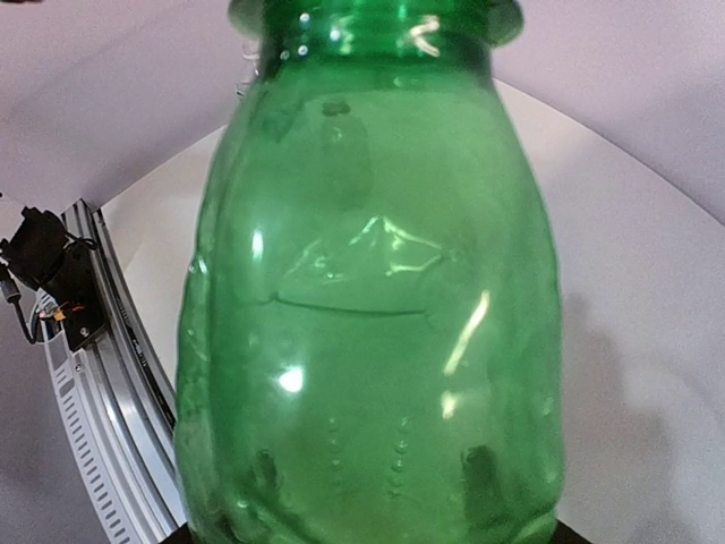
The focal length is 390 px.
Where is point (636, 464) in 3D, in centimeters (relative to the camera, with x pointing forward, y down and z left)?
(27.7, 18.7, -26.3)

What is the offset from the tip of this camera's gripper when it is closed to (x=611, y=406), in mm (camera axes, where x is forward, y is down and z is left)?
(220, 82, -243)

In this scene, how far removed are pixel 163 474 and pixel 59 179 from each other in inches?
20.78

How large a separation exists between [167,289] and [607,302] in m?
0.521

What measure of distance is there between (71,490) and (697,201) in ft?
3.073

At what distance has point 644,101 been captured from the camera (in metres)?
0.434

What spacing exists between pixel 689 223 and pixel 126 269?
2.627 ft

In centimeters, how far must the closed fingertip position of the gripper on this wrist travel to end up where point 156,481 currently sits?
34.0

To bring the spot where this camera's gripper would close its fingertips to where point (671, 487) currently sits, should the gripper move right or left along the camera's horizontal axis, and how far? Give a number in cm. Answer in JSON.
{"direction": "right", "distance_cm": 30.2}

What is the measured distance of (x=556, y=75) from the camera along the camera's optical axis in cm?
53.5

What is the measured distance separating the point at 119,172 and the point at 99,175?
0.133 feet

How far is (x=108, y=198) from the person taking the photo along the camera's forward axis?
60.5 cm

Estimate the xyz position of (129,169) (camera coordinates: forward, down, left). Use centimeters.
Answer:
(60.4, -18.6, 43.1)

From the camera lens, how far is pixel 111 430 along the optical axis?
1.110 ft

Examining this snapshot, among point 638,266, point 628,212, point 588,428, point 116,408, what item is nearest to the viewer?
point 588,428

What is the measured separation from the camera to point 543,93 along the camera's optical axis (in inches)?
22.86

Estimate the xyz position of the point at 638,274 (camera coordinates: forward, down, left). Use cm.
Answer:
(38.7, 0.5, -33.1)

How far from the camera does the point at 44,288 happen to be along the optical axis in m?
0.380

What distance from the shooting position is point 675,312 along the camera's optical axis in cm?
35.4

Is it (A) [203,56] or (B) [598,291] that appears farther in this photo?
(A) [203,56]

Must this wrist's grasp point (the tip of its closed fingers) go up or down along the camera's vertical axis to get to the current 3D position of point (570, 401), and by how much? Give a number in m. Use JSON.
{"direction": "down", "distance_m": 0.073}

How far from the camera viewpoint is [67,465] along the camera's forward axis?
1.029ft

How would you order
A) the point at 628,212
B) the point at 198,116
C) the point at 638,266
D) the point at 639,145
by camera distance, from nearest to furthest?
the point at 638,266 < the point at 628,212 < the point at 639,145 < the point at 198,116

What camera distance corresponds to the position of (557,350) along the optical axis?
32.0cm

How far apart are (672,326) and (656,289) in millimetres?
51

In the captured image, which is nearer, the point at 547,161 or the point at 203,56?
the point at 547,161

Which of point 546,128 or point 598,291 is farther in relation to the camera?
point 546,128
